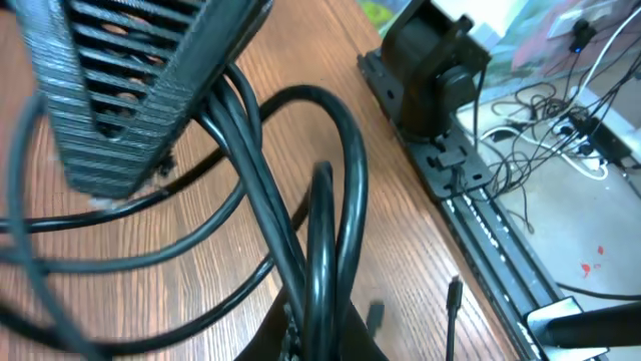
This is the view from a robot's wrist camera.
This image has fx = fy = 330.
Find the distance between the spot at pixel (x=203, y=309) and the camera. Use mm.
341 millimetres

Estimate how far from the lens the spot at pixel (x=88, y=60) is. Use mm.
77 millimetres

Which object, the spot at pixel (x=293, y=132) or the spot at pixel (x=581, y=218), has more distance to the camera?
The spot at pixel (x=581, y=218)

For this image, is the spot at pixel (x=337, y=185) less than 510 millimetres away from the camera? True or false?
True

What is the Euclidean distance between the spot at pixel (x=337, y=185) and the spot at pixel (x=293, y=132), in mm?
99 millimetres

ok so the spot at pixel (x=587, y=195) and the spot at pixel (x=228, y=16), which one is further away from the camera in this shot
The spot at pixel (x=587, y=195)

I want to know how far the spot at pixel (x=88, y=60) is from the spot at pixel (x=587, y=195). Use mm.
1614 millimetres

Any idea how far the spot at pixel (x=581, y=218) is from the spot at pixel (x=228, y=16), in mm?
1532 millimetres

